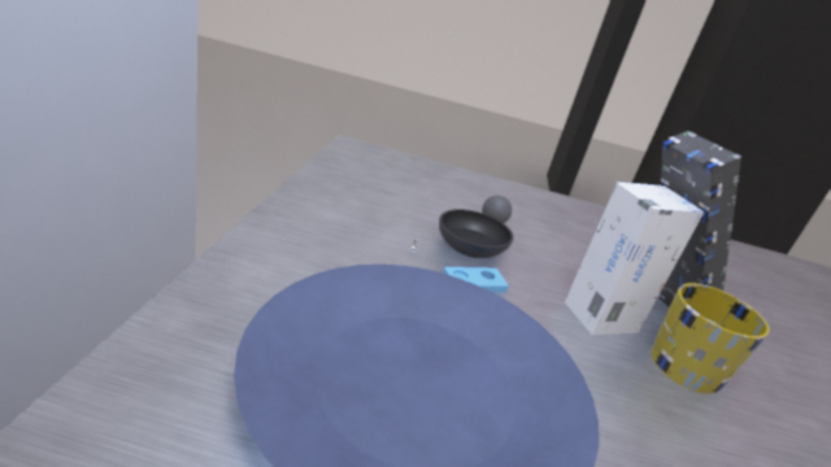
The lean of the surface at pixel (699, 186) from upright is 29°.
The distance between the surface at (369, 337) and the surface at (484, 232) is 25.8 cm.
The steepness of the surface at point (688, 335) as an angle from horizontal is 87°.
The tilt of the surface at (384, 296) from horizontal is 20°.
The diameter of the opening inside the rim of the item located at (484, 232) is 8.3 cm.
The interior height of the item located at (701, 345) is 6.5 cm.
